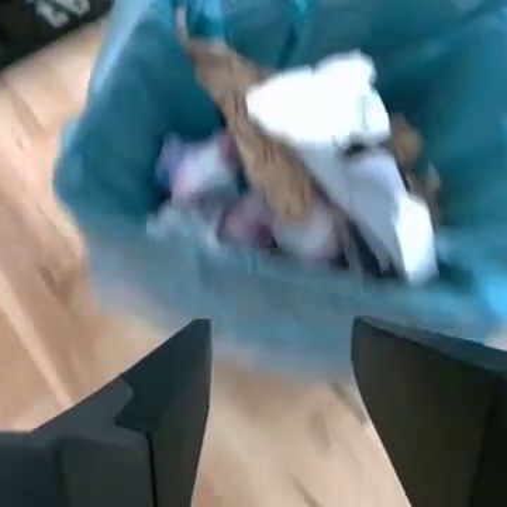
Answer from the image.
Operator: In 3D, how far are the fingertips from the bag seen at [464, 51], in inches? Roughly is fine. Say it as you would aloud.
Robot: eight inches
